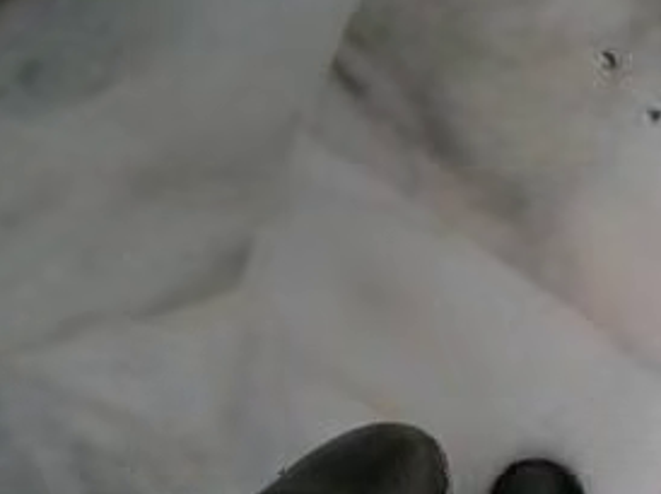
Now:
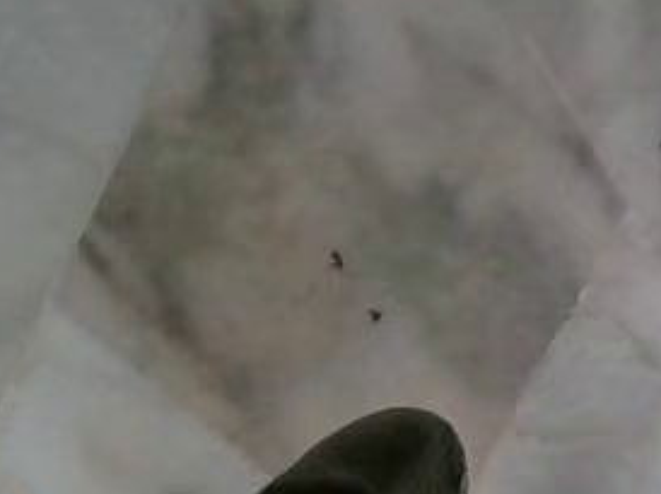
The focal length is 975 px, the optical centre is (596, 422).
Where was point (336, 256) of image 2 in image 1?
[608, 56]
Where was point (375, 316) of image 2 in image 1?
[654, 116]
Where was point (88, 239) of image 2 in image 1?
[339, 63]
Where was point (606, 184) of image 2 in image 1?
out of view
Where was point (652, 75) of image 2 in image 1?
out of view
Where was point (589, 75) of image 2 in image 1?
out of view
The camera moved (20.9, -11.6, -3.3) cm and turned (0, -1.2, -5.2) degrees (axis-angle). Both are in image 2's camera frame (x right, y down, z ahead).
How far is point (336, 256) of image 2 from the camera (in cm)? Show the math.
Same point in image 1: (608, 56)
Lens distortion: small
Corrected for the turn = (608, 56) rotated by (0, 1.2, 5.2) degrees = (662, 59)
Parallax in x = 662 - 336 = 326 px
Pixels from centre = 662 - 596 = 66 px
Depth = (focal length * move right - pixels from centre * move ahead) / parallax = (975 * 20.9 - 66 * (-3.3)) / 326 = (20377.5 - (-217.8)) / 326 = 20595.3 / 326 = 63.2 cm
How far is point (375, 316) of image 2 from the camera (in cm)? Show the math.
Same point in image 1: (654, 116)
Lens distortion: small
Corrected for the turn = (654, 116) rotated by (0, 1.2, 5.2) degrees = (702, 123)
Parallax in x = 702 - 375 = 327 px
Pixels from centre = 702 - 596 = 106 px
Depth = (focal length * move right - pixels from centre * move ahead) / parallax = (975 * 20.9 - 106 * (-3.3)) / 327 = (20377.5 - (-349.8)) / 327 = 20727.3 / 327 = 63.4 cm
